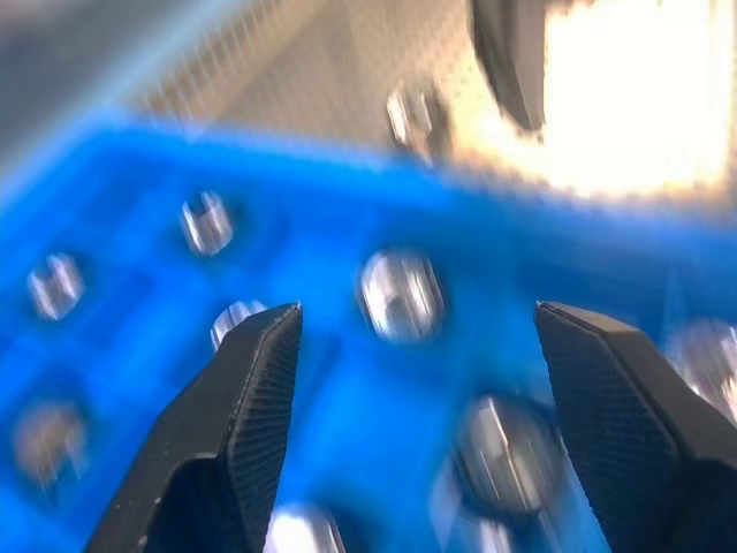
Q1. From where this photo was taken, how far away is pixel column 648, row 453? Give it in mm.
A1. It's about 63 mm away.

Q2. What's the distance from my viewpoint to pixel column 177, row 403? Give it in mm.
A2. The camera is 67 mm from pixel column 177, row 403.

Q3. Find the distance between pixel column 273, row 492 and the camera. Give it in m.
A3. Somewhere near 0.078 m.

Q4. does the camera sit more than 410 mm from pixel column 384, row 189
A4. no

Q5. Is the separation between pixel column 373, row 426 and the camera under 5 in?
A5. no

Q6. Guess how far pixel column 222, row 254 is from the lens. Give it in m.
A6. That's 0.225 m.

